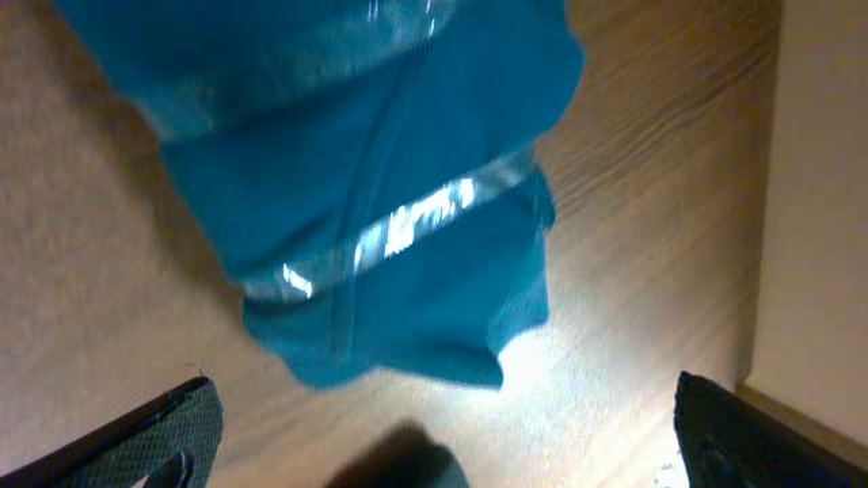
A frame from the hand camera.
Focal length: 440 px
**Question:** Can you tell me how I should move the hand, sideways, vertically and forward or back, to get to the teal garment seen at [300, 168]? Give it in mm.
**Answer:** Left: 36 mm, then up: 39 mm, then forward: 46 mm.

